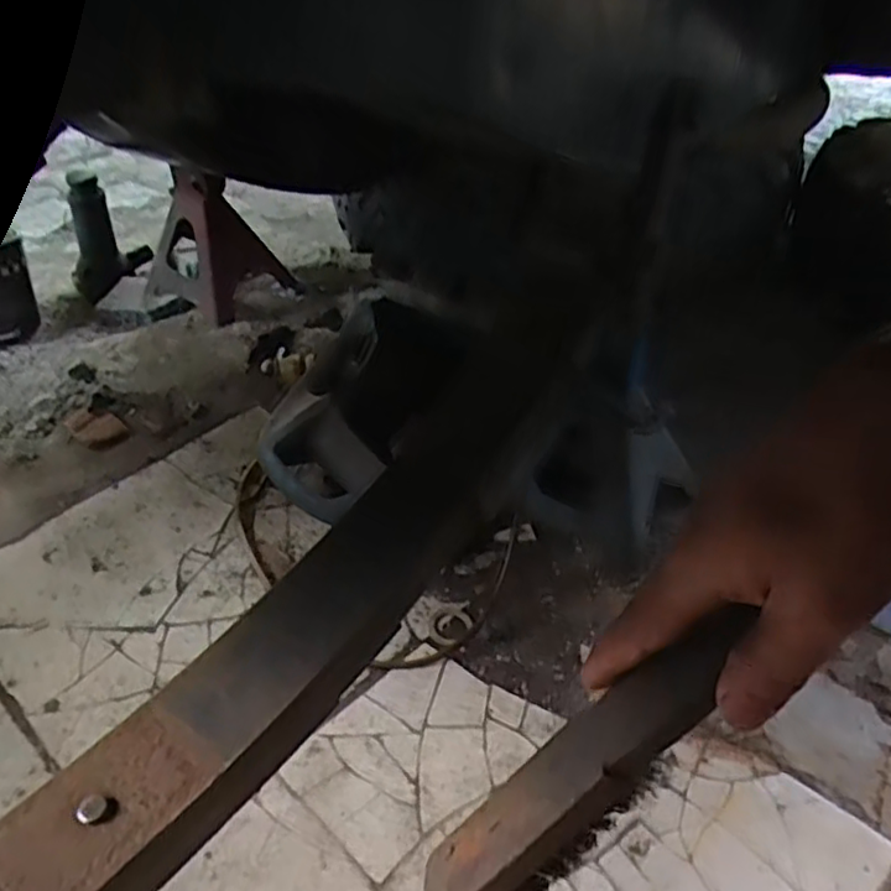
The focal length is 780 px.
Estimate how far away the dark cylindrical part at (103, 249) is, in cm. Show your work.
Endpoints: (66, 174), (136, 269)
Real span ≈ 18.0 cm
Apparent span = √((136 - 66)² + (269 - 174)²) = 118 px
Distance = focal length × real span / apparent span = 780 × 18.0 / 118 = 119.0 cm
